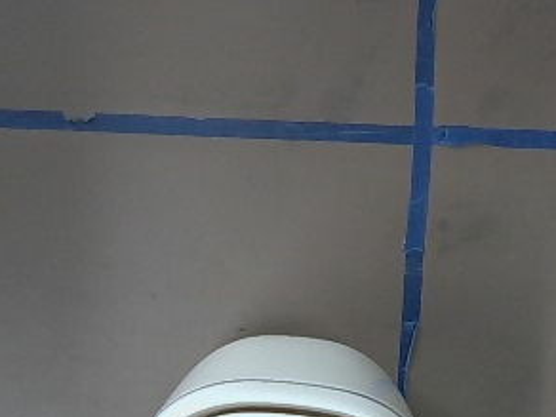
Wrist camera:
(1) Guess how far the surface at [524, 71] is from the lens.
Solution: 458 millimeters
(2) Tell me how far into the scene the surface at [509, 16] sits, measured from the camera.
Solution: 455 millimeters
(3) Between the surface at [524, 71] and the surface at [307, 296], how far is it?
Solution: 165 millimeters
